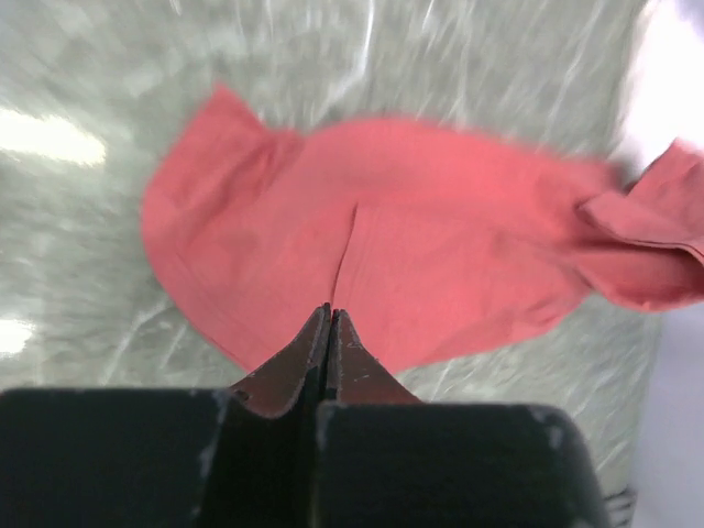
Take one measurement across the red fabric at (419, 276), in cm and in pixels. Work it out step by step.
Real size ≈ 22.0 cm
Edges: (409, 366), (438, 126)
Size in the image = √((438 - 409)² + (366 - 126)²) = 242 px
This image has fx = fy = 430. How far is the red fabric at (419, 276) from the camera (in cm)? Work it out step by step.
Depth = focal length · real size / size in the image = 430 · 22.0 / 242 = 39.1 cm
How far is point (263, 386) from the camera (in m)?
0.08
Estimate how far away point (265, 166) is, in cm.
31.8
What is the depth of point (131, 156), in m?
0.28
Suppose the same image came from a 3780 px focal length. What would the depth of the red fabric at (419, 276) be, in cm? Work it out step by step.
Depth = focal length · real size / size in the image = 3780 · 22.0 / 242 = 343.6 cm
